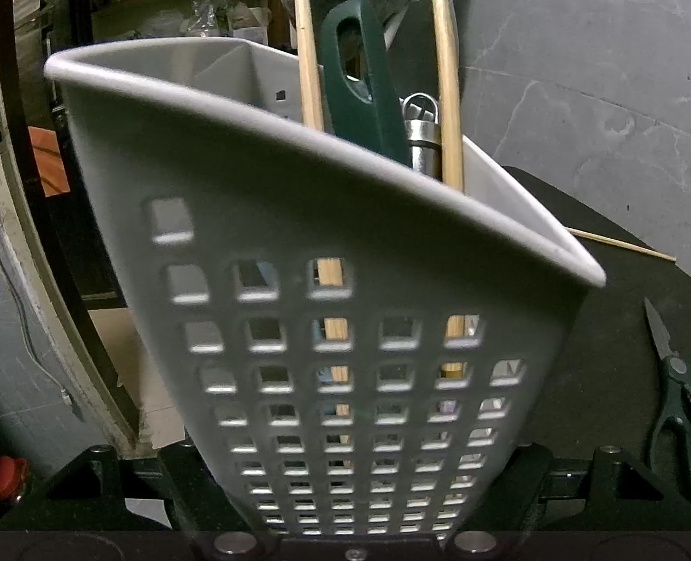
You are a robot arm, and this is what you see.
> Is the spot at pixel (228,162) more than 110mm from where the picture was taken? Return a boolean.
False
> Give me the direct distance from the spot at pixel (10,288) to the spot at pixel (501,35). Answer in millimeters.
My estimate is 999mm.
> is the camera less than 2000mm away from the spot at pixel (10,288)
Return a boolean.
True
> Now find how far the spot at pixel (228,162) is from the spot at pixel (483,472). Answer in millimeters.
Just about 77mm.
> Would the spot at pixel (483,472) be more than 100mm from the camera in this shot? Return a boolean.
False
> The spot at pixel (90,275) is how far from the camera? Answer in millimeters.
Around 1467mm.
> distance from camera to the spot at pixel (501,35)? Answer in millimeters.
531mm from the camera.
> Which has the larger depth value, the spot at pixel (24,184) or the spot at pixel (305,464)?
My answer is the spot at pixel (24,184).
